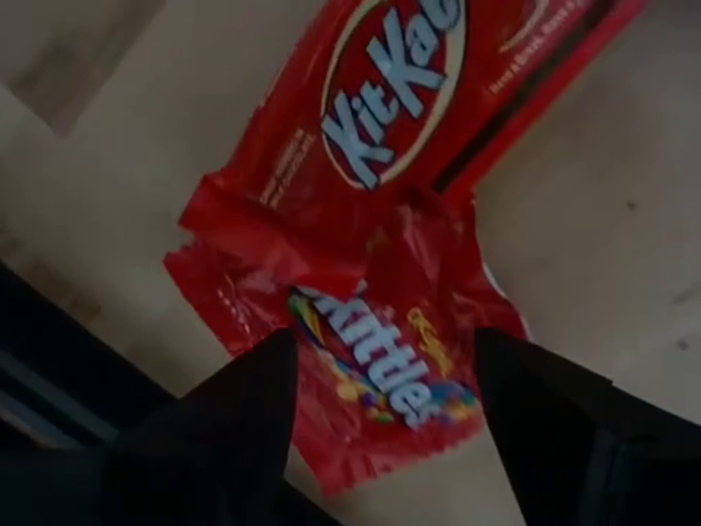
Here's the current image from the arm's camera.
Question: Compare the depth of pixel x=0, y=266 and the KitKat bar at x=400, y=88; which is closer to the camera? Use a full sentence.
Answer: When pixel x=0, y=266 and the KitKat bar at x=400, y=88 are compared by distance to the camera, the closer is the KitKat bar at x=400, y=88.

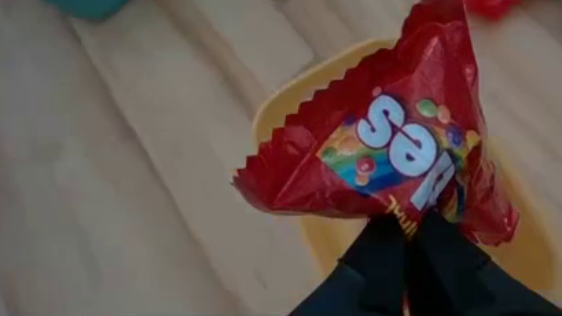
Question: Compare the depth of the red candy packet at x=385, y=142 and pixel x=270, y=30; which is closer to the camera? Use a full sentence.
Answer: When the red candy packet at x=385, y=142 and pixel x=270, y=30 are compared by distance to the camera, the closer is the red candy packet at x=385, y=142.

